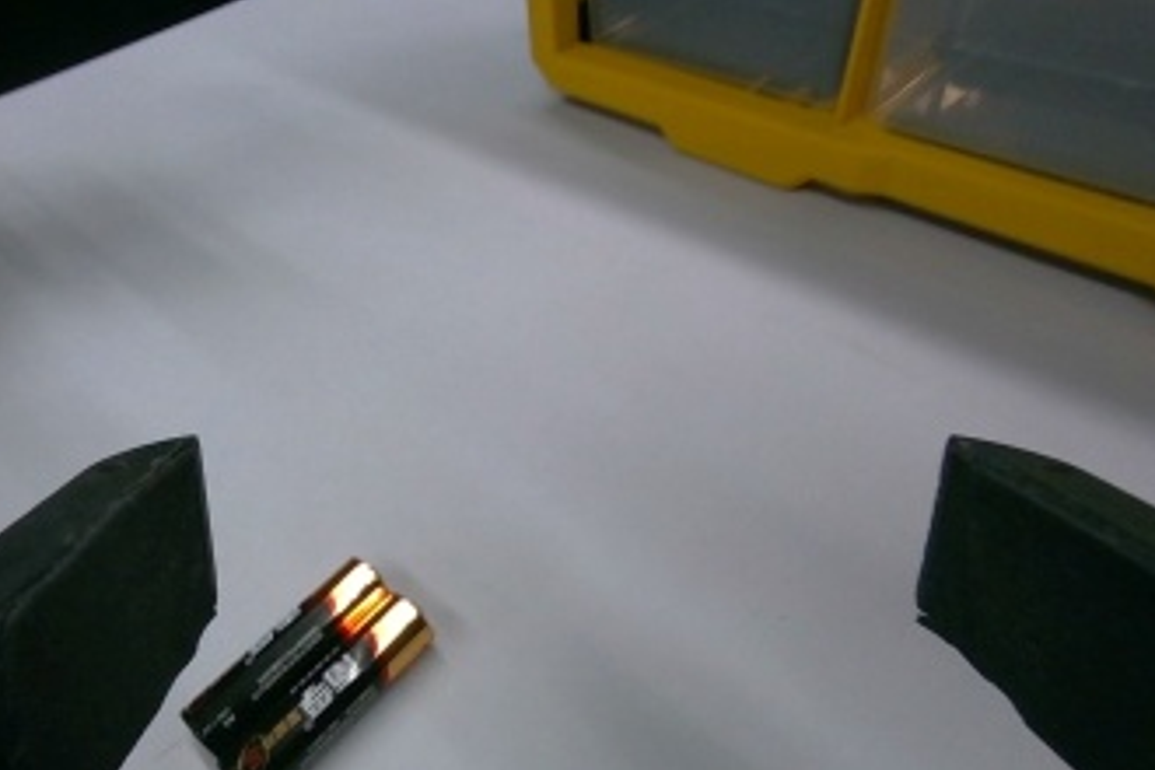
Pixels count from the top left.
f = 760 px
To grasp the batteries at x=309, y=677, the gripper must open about 24 mm.
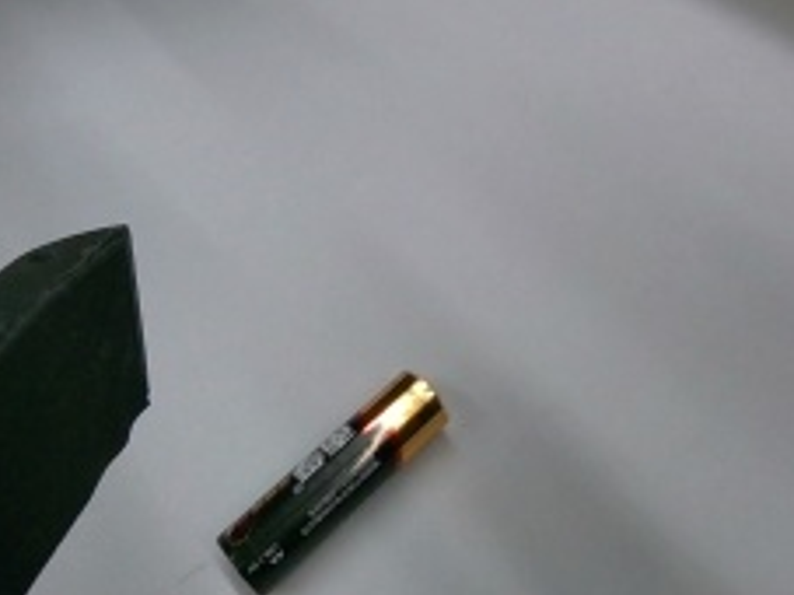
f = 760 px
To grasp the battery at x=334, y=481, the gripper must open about 11 mm.
